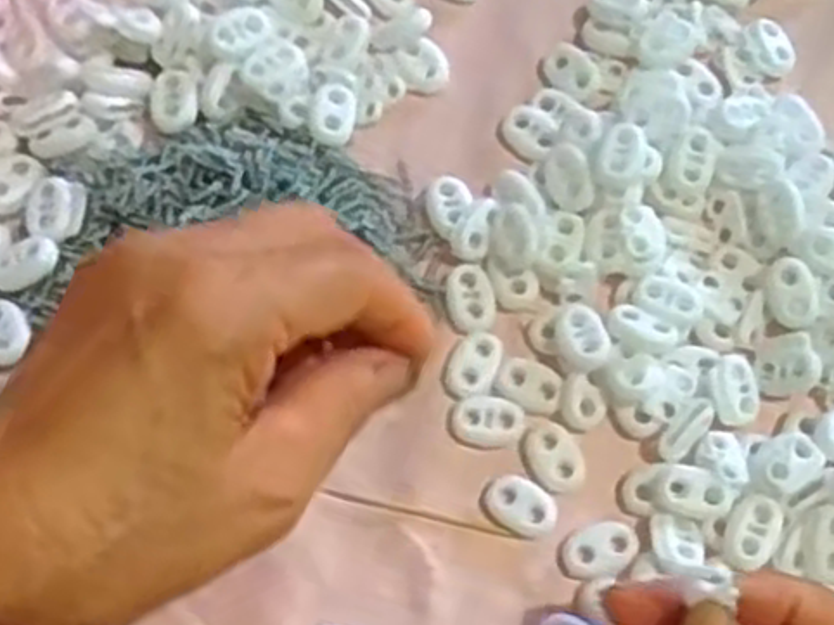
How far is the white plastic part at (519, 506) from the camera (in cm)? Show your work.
Endpoints: (487, 484), (554, 529)
Physical size ≈ 2.4 cm
Apparent size = sqrt((554 - 487)^2 + (529 - 484)^2) = 81 px
Focal length ≈ 1150 px
Distance from the camera = focal length * physical size / apparent size = 1150 * 2.4 / 81 = 34.1 cm
